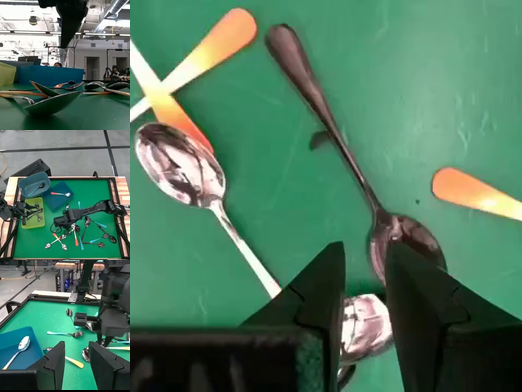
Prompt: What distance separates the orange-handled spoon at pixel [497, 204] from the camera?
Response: The depth is 0.206 m.

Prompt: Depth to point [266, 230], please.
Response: Its depth is about 0.211 m.

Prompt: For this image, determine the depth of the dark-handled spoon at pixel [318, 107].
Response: About 0.198 m.

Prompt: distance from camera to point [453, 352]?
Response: I'd estimate 0.058 m.

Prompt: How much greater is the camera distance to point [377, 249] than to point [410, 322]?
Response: Roughly 0.135 m farther from the camera.

